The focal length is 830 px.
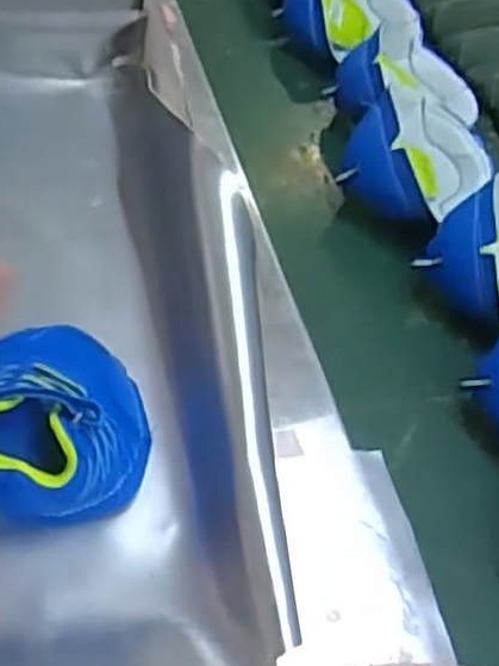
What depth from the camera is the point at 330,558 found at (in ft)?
1.772

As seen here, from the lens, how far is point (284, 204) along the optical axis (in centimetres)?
87.8

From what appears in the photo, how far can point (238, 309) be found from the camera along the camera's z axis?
1.979 ft

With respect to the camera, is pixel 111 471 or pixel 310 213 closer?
pixel 111 471

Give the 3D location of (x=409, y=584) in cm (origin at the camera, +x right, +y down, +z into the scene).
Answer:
(10.7, 16.8, 54.0)

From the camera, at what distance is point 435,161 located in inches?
35.61

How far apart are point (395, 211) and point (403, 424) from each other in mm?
237

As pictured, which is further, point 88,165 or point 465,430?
point 88,165

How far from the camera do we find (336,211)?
2.825 ft

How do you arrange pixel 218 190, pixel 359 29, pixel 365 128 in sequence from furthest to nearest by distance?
pixel 359 29
pixel 365 128
pixel 218 190

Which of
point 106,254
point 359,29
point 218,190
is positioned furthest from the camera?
point 359,29

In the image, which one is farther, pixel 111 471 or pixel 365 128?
pixel 365 128

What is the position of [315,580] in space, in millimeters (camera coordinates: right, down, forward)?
(43, 162, 528)

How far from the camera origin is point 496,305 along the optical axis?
0.731 meters

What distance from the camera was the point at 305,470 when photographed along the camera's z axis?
59.1 cm

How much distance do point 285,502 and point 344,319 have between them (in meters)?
0.257

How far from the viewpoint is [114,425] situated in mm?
531

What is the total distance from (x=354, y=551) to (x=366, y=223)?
0.383 m

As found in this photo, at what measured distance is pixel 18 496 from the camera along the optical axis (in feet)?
1.589

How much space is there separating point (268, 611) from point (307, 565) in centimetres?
7.5

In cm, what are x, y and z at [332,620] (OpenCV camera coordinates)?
(5.3, 18.3, 51.3)

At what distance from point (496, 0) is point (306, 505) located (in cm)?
81.5

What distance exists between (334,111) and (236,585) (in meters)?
0.628
